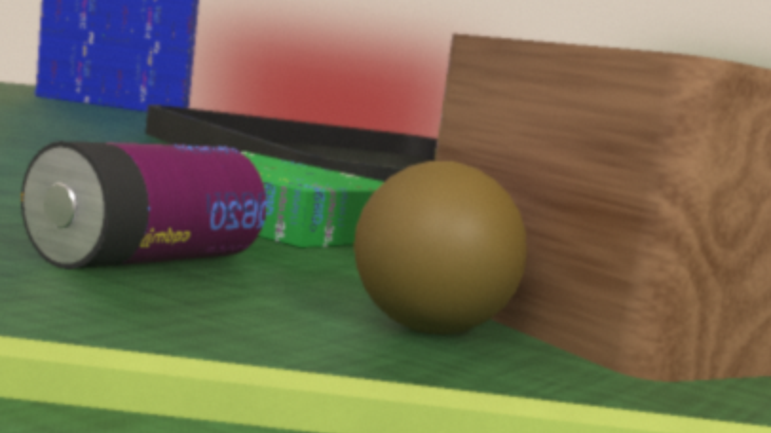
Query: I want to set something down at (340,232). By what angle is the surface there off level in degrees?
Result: around 90 degrees
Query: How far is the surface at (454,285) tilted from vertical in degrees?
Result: around 15 degrees
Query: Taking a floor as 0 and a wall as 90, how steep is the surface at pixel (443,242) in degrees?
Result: around 77 degrees
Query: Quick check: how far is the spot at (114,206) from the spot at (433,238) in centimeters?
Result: around 8.5 centimetres
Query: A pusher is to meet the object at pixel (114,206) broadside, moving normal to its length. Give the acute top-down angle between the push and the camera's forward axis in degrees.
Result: around 56 degrees
